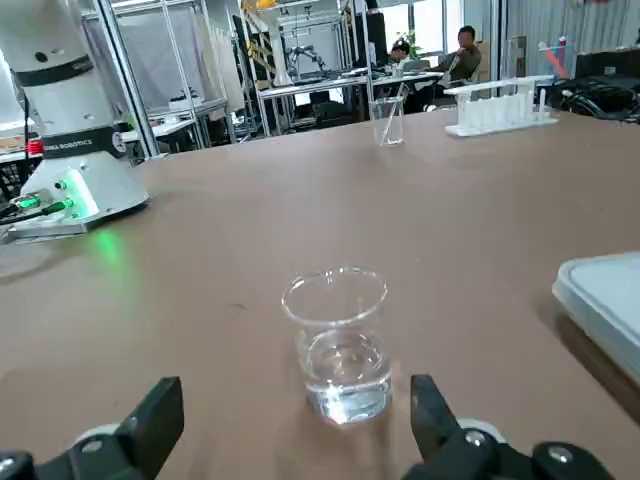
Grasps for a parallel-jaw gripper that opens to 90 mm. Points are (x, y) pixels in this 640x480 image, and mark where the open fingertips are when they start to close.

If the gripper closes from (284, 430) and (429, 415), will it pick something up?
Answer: No

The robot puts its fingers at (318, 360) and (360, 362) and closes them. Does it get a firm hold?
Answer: No

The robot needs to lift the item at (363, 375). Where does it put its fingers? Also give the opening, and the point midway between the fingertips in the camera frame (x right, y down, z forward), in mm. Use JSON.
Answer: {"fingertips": [[282, 347], [389, 333]], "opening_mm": 69, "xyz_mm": [9, 63, 247]}

